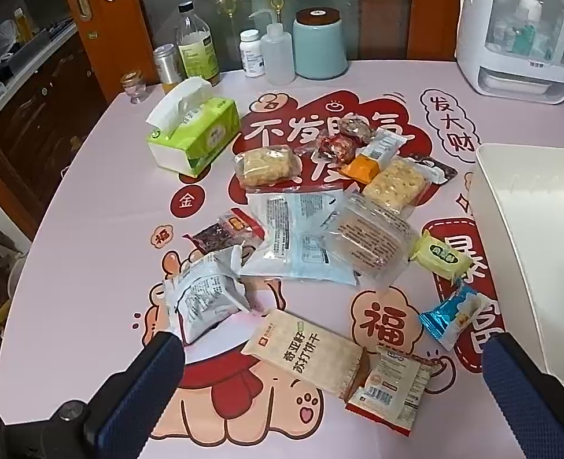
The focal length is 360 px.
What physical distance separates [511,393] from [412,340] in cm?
29.2

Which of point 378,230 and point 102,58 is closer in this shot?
point 378,230

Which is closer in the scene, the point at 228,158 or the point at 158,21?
the point at 228,158

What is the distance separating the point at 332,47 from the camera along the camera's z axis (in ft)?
2.07

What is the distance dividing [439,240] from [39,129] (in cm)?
163.1

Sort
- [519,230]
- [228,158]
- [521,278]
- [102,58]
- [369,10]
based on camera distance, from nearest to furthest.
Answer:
[521,278] < [519,230] < [228,158] < [369,10] < [102,58]

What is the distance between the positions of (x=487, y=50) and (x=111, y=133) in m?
0.77

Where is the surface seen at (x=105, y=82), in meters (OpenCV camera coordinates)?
(-0.477, -0.382, 0.802)

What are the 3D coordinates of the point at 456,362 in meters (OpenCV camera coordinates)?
(0.182, 0.143, 0.327)

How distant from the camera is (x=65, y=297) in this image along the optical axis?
1.465 ft

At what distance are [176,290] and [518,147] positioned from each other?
470mm

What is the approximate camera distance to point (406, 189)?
44.6 cm

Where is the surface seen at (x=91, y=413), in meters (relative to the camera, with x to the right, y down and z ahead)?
(-0.049, 0.044, 0.071)

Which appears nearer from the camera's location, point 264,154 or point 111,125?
point 264,154

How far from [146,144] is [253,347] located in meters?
0.45

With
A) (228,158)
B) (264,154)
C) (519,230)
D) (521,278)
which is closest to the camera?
(521,278)

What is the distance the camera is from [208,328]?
394 mm

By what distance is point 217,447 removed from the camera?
310 mm

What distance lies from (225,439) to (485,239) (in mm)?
379

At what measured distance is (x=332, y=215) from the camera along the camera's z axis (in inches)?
15.93

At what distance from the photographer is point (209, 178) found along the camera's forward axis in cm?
54.6

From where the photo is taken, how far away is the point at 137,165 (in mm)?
595

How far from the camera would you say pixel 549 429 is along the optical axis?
0.182 ft
